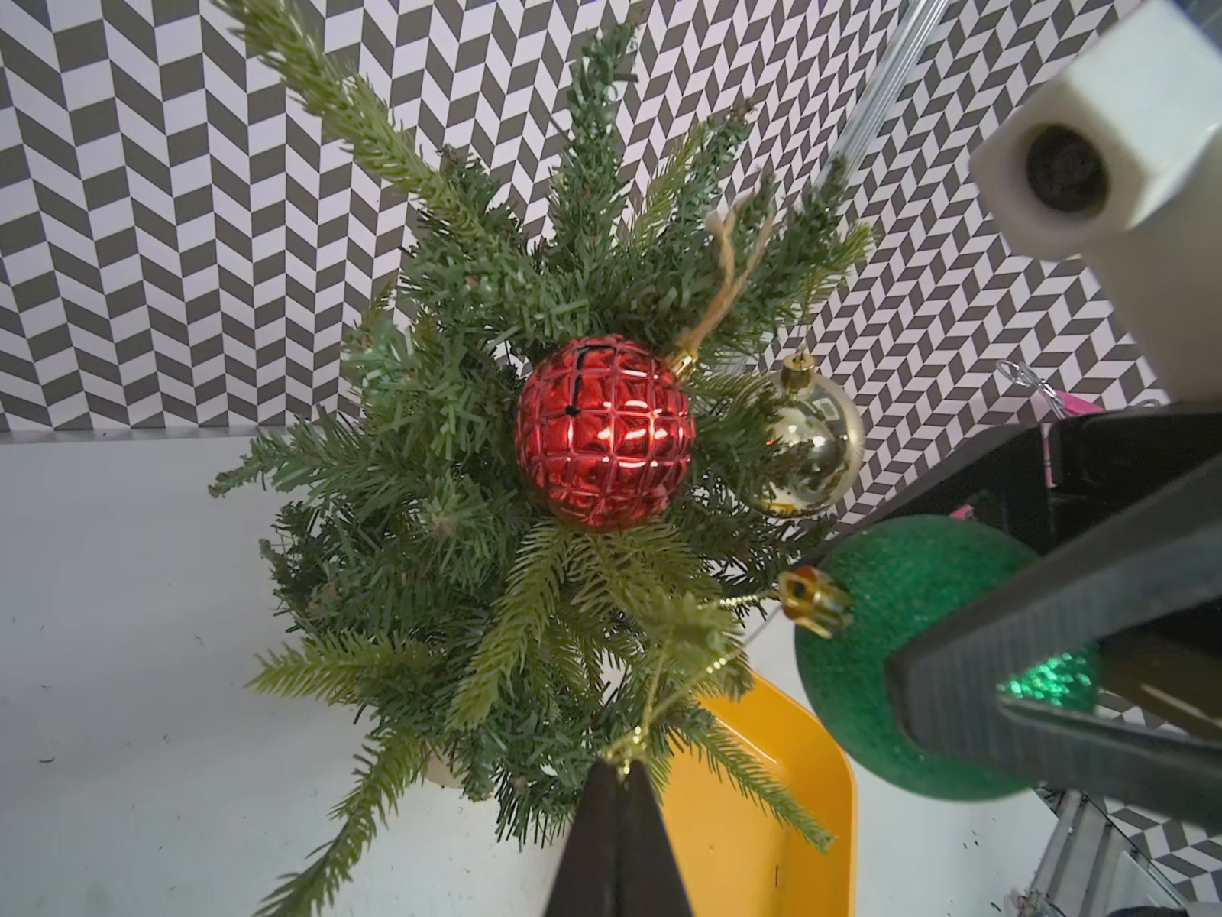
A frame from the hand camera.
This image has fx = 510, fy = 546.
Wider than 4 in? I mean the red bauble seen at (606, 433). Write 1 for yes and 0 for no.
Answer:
0
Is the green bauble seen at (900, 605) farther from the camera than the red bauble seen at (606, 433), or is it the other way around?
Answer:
The red bauble, it's more distant.
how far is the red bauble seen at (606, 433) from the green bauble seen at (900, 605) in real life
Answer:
Best guess: 7.8 cm.
